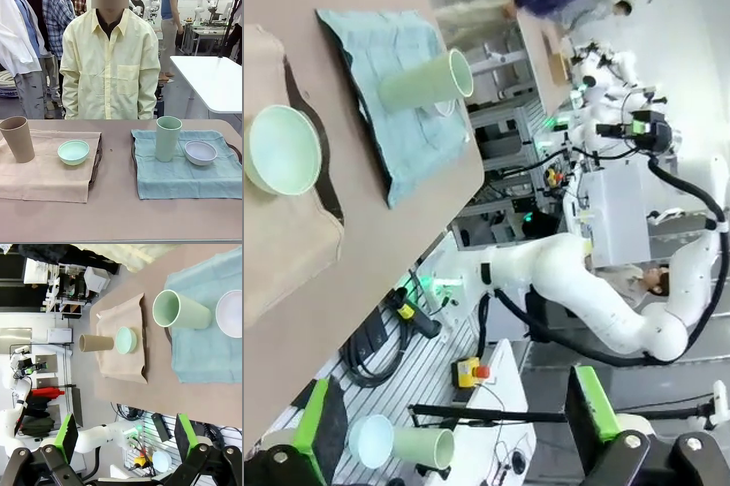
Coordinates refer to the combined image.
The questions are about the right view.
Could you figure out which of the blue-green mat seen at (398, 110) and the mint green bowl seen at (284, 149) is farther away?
the blue-green mat

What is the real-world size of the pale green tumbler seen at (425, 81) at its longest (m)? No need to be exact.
roughly 0.17 meters

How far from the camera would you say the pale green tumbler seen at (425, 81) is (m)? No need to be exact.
roughly 0.68 meters

